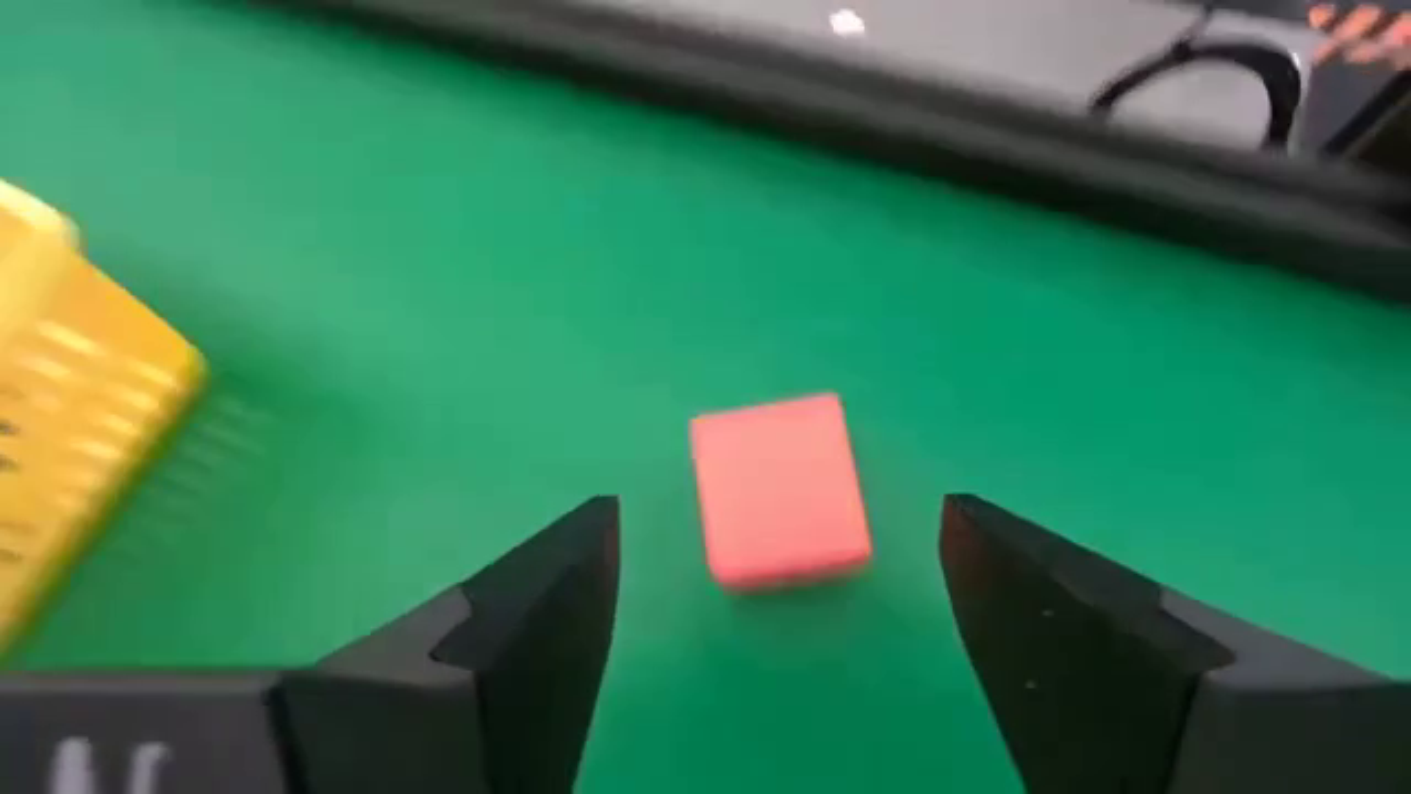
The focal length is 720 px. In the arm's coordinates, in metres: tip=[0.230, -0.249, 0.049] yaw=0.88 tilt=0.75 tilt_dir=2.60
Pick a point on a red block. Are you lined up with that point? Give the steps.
Red block: at (777, 490)
Spot straight below the gripper: (783, 549)
Gap right in the image ≈ 0.000 m
Gap up in the image ≈ 0.011 m
Image right, in the arm's axes = (cos(yaw), sin(yaw)) = (cos(0.88), sin(0.88)) = (0.637, 0.771)
Image up, in the arm's axes = (-sin(yaw), cos(yaw)) = (-0.771, 0.637)
Move = gap right · image right + gap up · image up = 0.000 · (0.637, 0.771) + 0.011 · (-0.771, 0.637) = (-0.008, 0.007) m
New position = tip + move = (0.230, -0.249) + (-0.008, 0.007) = (0.222, -0.242) m
Length of the move = √((-0.008)² + 0.007²) = 0.011 m
Lined up (within 0.02 m)? 0.011 < 0.02, so yes
